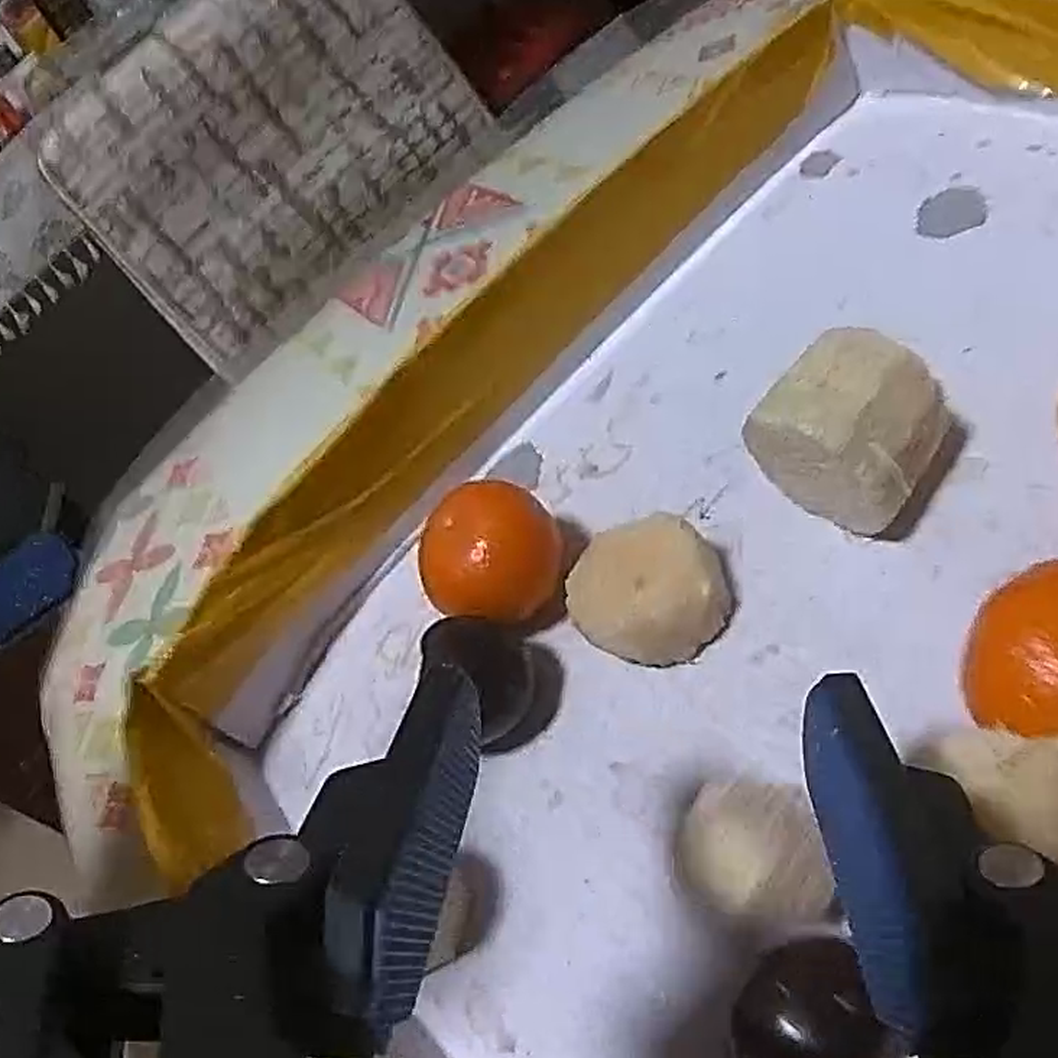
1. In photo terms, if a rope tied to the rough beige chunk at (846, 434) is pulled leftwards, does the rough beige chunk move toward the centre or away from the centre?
Toward the centre
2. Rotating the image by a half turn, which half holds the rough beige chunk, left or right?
Left
